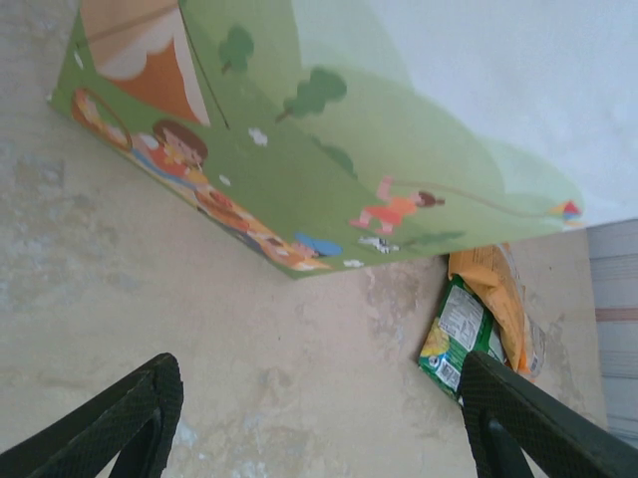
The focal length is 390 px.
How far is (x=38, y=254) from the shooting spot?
0.716 feet

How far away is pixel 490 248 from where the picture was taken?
0.42 metres

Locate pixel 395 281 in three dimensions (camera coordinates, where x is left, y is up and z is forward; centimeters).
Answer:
(-8.3, -4.6, 40.1)

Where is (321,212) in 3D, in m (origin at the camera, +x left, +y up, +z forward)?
(-0.003, 0.012, 0.195)

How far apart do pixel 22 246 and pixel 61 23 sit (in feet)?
0.48

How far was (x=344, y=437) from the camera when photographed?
326mm

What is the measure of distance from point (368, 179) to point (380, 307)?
0.24 m

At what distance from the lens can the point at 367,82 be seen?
0.12 metres

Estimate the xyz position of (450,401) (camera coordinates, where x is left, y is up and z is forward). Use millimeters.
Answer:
(-147, -181, 421)

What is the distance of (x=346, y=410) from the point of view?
33.3 cm

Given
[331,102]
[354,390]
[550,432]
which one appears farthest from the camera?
[354,390]

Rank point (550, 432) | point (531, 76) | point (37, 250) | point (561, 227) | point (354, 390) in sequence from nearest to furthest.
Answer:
point (550, 432), point (531, 76), point (561, 227), point (37, 250), point (354, 390)

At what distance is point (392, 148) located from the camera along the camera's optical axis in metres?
0.14

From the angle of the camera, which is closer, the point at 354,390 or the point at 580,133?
the point at 580,133

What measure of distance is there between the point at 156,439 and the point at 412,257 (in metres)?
0.16

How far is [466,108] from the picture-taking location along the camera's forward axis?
0.382ft

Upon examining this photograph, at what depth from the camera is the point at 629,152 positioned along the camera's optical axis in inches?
4.43

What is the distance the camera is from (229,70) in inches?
5.50

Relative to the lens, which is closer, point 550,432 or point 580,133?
point 550,432

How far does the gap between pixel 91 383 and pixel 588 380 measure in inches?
30.19

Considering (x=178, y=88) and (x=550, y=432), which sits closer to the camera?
(x=550, y=432)

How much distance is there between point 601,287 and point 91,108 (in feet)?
3.12

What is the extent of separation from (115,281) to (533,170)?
232 mm
